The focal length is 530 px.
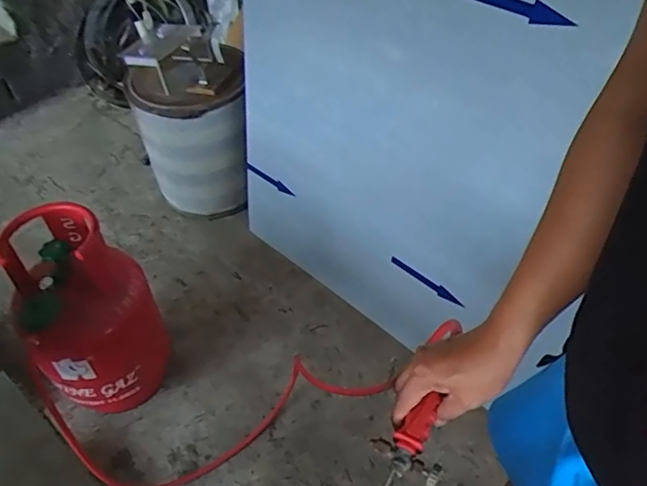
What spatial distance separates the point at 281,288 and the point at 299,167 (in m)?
0.380

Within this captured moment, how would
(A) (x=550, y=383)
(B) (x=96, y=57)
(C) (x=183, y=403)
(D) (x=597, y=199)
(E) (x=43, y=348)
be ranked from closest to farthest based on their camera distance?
(D) (x=597, y=199)
(A) (x=550, y=383)
(E) (x=43, y=348)
(C) (x=183, y=403)
(B) (x=96, y=57)

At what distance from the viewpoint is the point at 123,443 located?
4.470ft

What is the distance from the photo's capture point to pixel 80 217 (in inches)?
44.92

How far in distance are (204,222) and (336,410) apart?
2.784 feet

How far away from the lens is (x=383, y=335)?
1.584 m

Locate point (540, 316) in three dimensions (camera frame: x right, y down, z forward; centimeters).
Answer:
(20.4, 6.9, 49.4)

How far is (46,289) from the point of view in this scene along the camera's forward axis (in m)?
1.048

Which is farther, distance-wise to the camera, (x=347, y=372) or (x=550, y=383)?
(x=347, y=372)

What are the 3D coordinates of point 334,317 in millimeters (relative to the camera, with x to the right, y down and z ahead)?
(32, 225, 1584)

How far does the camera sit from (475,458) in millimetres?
1280

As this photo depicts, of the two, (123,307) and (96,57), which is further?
(96,57)

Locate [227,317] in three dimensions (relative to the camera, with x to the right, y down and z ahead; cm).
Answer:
(-28.5, 22.1, 156.1)

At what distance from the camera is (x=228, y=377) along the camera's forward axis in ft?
4.802

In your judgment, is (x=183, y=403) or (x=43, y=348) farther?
(x=183, y=403)

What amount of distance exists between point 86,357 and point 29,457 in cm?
59.2

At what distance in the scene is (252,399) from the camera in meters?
1.415

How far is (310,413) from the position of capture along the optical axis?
4.539 ft

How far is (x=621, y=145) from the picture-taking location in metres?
0.413

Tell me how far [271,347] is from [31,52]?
1.557 m

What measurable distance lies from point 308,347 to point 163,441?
45.3 cm

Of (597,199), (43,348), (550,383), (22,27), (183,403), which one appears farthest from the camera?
(22,27)

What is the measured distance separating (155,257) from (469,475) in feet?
3.823
